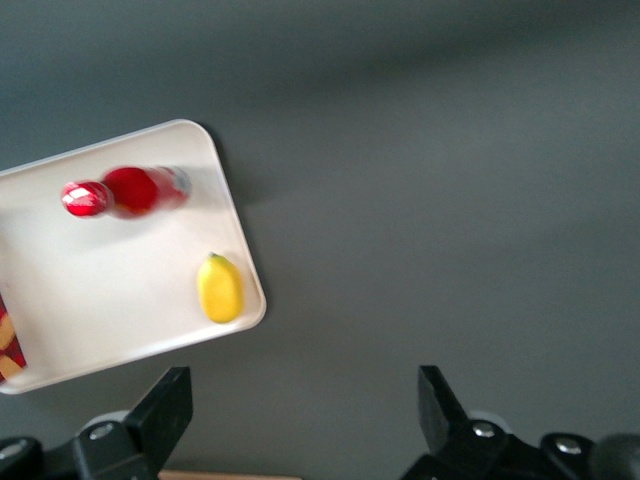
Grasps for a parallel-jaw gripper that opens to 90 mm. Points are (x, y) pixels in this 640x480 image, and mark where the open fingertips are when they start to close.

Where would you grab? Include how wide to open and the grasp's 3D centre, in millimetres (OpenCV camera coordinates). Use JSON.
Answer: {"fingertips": [[196, 286], [252, 283]], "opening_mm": 69, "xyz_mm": [-123, 55, 475]}

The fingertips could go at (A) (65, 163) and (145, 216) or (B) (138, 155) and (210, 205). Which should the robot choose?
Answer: A

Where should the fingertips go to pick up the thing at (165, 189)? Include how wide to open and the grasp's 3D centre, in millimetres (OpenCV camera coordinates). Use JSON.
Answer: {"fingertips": [[104, 159], [124, 230]], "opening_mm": 62, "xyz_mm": [-181, -39, 331]}

